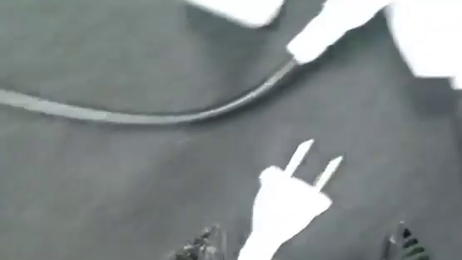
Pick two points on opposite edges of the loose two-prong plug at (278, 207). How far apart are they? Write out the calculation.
Physical size: about 2.2 cm
Endpoints: (260, 188), (300, 230)
Size in pixels = sqrt((300 - 260)^2 + (230 - 188)^2) = 58 px
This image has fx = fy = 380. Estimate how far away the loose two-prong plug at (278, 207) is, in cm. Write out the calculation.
Distance from the camera = focal length * physical size / size in pixels = 380 * 2.2 / 58 = 14.4 cm
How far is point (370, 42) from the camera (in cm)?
13.0
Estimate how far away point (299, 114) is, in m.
0.131
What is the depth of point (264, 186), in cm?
13.3
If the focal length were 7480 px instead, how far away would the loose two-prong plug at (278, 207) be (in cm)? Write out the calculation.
Distance from the camera = focal length * physical size / size in pixels = 7480 * 2.2 / 58 = 283.7 cm
